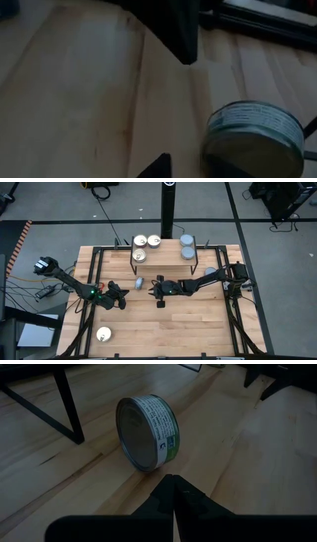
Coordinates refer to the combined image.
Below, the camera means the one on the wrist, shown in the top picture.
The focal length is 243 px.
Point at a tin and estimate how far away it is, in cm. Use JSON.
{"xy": [254, 139], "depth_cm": 17.9}
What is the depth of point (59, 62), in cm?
28.4
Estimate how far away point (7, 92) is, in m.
0.24
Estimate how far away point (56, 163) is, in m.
0.21
